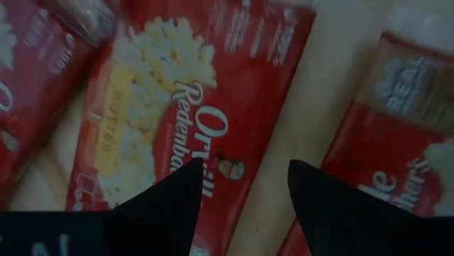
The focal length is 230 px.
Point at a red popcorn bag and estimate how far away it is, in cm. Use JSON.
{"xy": [194, 70], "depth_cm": 10.7}
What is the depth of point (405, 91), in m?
0.09
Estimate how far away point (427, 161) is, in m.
0.09
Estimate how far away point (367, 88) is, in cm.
9.5
